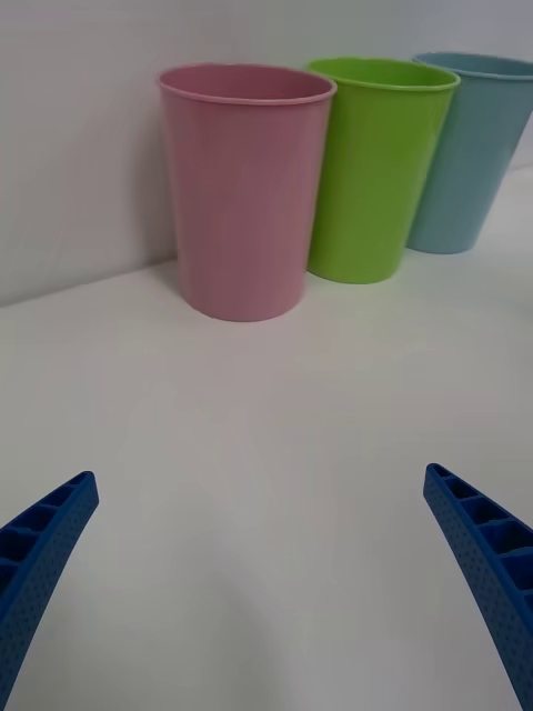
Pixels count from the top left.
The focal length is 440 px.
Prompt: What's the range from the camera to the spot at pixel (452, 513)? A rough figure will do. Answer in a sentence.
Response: The depth is 12 centimetres.

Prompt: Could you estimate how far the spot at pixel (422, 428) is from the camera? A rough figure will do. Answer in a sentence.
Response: Its depth is about 37 centimetres.

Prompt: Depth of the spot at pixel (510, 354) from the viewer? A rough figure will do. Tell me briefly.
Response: 45 centimetres.

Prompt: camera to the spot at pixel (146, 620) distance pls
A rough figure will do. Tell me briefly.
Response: Somewhere near 25 centimetres.

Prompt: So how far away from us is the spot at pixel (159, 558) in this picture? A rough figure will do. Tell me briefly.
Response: Estimated at 28 centimetres.

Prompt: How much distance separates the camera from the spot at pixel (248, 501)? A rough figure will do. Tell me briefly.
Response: Looks like 31 centimetres.

